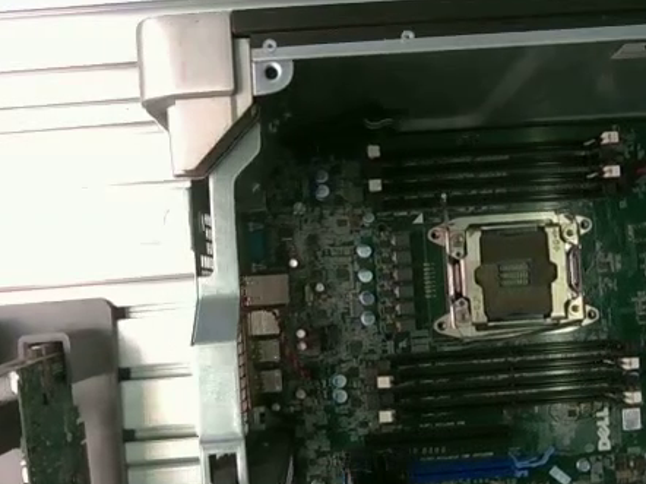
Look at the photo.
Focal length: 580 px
How far does the camera sit from the open processor socket near (513, 274)? [cm] Use a full sentence.
The distance between the camera and the open processor socket near (513, 274) comes out to 35.0 centimeters.

Point (179, 313): less than 90 centimeters from camera?
yep

Is point (548, 407) more in the foreground than point (271, 12)?
nope

quick q: point (326, 299) farther from cam than point (393, 19)?
yep

Does point (623, 104) fall at a range of less than 15 centimeters from the camera?
nope

